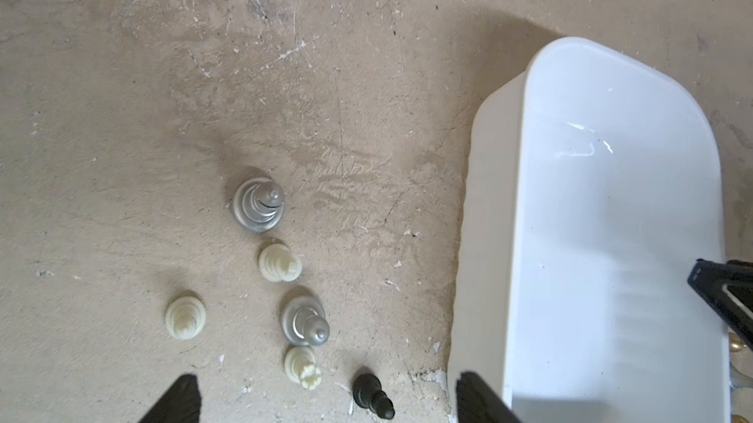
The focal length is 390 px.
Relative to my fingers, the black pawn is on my right.
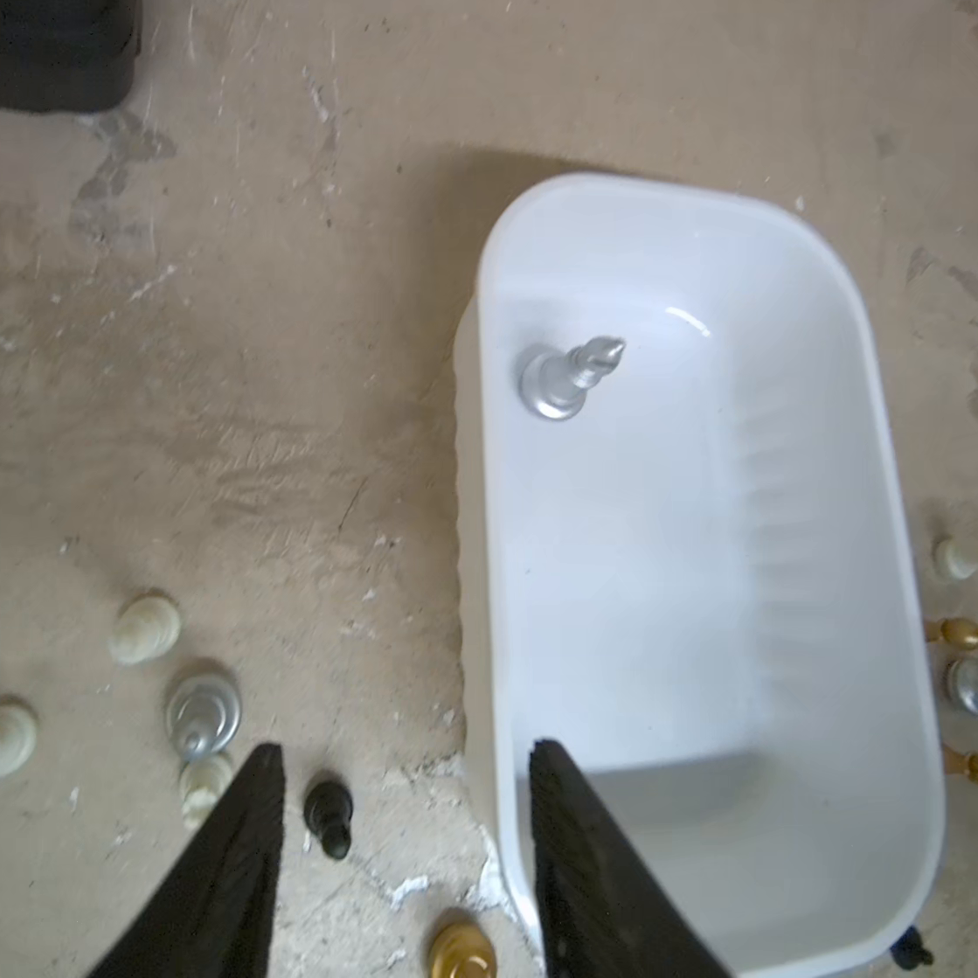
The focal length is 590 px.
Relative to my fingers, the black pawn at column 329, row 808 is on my left.
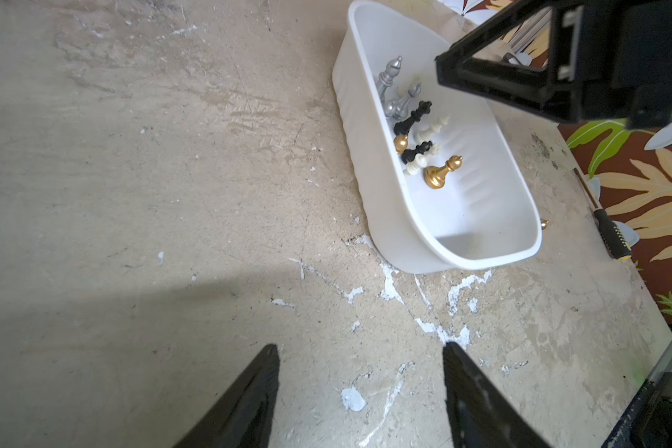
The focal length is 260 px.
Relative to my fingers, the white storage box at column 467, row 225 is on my right.
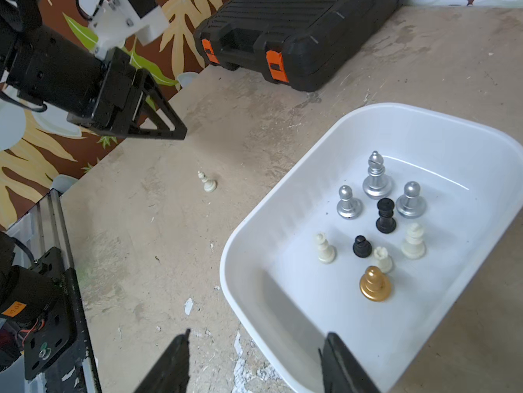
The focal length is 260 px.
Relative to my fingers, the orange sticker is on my left.
